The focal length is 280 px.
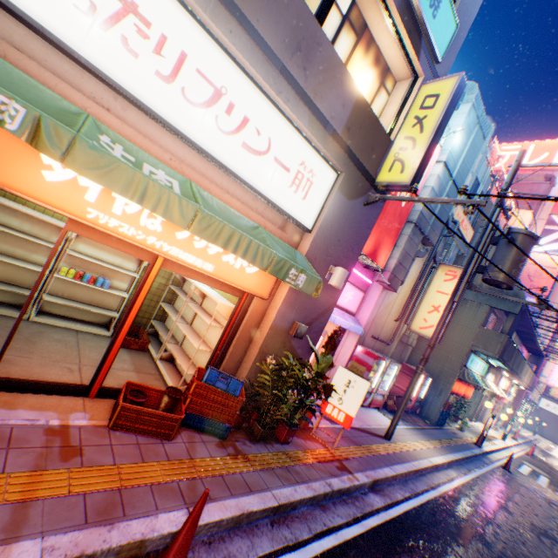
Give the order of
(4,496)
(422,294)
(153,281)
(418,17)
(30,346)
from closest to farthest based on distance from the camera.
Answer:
(4,496) → (153,281) → (30,346) → (418,17) → (422,294)

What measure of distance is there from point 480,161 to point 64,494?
1671 centimetres

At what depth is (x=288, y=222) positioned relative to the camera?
18.6 feet

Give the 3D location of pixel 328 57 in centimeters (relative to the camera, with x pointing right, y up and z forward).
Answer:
(82, 370, 465)

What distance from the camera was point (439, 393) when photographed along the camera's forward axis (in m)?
14.2

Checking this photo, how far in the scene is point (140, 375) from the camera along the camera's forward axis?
5500 mm

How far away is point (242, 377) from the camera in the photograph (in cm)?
554

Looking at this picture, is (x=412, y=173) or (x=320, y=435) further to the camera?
(x=320, y=435)

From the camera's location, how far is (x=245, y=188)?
15.5ft

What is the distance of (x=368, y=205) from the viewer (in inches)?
243

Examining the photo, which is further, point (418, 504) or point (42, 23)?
point (418, 504)

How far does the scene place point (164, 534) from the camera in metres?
2.84

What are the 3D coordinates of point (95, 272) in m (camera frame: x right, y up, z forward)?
(-4.16, 0.15, 6.33)

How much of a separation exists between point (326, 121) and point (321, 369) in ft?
16.1

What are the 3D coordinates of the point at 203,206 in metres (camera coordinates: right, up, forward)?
(-0.95, 0.91, 3.50)

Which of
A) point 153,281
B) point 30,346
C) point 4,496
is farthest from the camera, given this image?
point 30,346

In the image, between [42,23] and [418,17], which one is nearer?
[42,23]

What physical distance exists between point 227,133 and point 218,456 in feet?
16.0

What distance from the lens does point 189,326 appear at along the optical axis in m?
6.51

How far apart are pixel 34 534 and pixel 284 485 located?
10.4 ft

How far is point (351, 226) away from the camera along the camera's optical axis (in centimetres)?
616

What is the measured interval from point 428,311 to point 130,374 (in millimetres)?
11616

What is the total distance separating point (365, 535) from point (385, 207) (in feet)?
27.6
